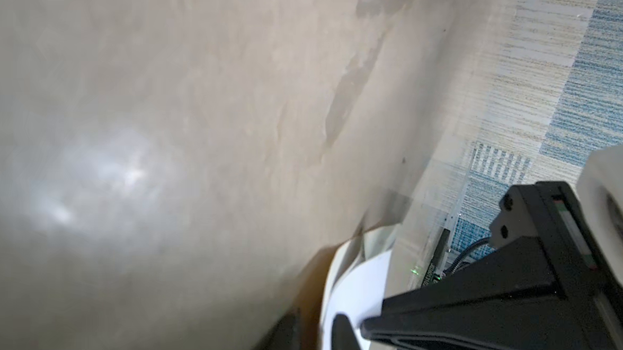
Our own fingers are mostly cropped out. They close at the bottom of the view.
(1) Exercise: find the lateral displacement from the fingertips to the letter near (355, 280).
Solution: Right: 15 mm.
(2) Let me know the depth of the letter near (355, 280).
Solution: ~127 mm.
